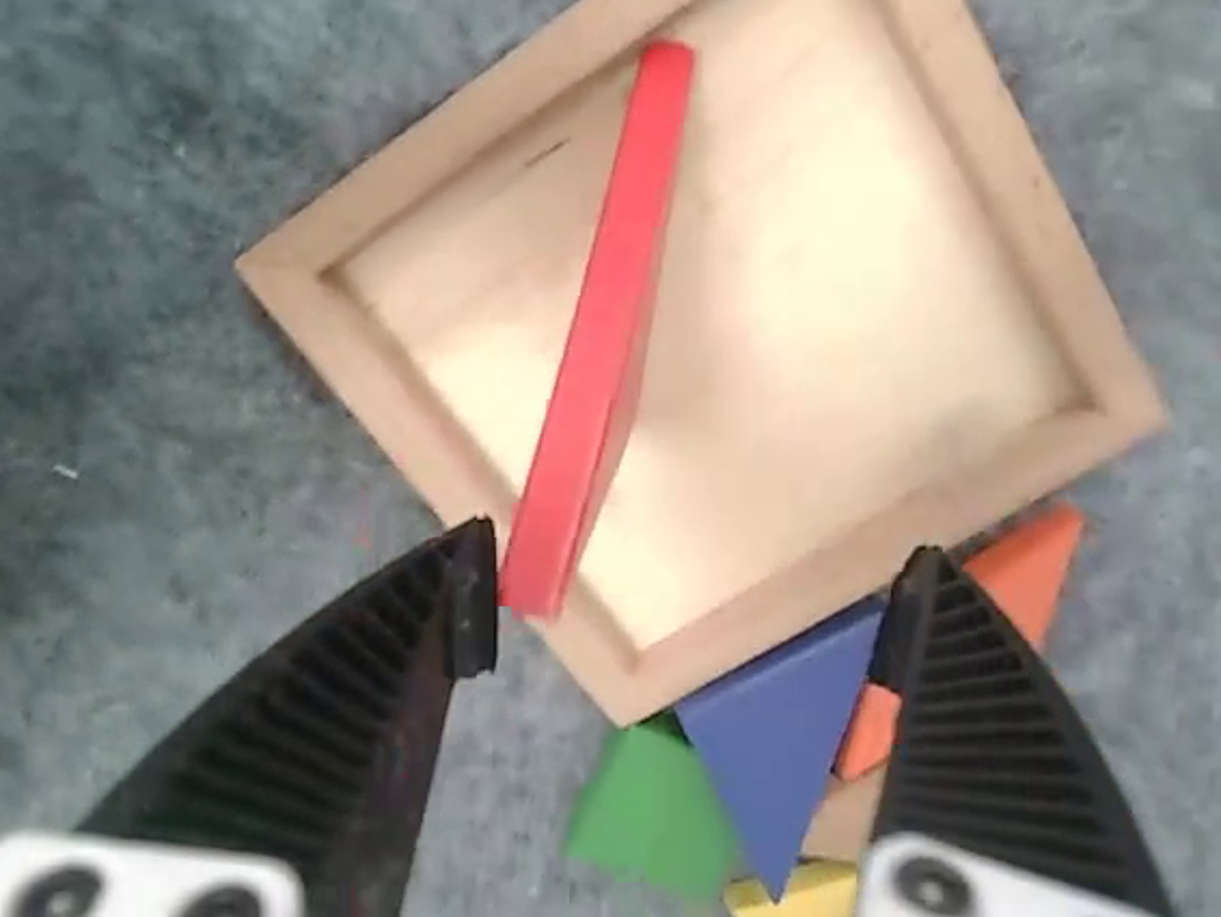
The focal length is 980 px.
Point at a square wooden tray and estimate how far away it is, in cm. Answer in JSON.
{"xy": [1002, 149], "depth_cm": 16.8}
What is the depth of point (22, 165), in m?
0.171
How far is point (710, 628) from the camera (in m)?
0.200
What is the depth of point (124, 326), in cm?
18.1
